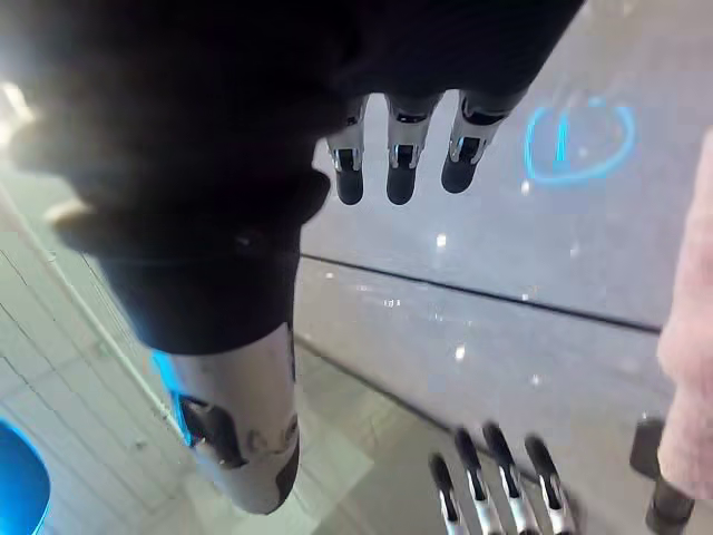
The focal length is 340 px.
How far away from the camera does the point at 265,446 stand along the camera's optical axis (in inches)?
3.47

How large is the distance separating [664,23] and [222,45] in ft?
0.691

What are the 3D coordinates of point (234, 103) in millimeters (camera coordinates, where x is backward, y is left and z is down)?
(-43, 15, -23)

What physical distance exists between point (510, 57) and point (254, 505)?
136 mm

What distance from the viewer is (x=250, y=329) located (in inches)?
2.48

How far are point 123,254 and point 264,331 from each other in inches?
1.05

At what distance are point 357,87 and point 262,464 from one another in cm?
9.4

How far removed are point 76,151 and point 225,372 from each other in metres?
0.044

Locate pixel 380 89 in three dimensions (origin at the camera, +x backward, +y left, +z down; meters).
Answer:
(-0.065, -0.006, -0.037)

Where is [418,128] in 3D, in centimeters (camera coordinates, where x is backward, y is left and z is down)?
(-14.1, -3.0, -6.4)

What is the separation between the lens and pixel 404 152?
0.517ft

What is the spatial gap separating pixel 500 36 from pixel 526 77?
17 mm

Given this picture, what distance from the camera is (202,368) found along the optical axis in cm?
6.6

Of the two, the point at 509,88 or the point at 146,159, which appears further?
the point at 509,88

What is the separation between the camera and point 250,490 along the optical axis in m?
0.099

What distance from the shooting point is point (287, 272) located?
0.204 feet

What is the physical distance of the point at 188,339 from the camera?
6.1 cm

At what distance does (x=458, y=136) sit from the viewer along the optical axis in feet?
0.436

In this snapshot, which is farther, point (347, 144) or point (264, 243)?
point (347, 144)

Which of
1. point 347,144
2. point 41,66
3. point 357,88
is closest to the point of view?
point 41,66

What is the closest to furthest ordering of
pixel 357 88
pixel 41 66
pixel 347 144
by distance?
pixel 41 66
pixel 357 88
pixel 347 144

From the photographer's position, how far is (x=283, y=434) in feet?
0.294

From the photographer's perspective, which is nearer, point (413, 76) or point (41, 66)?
point (41, 66)
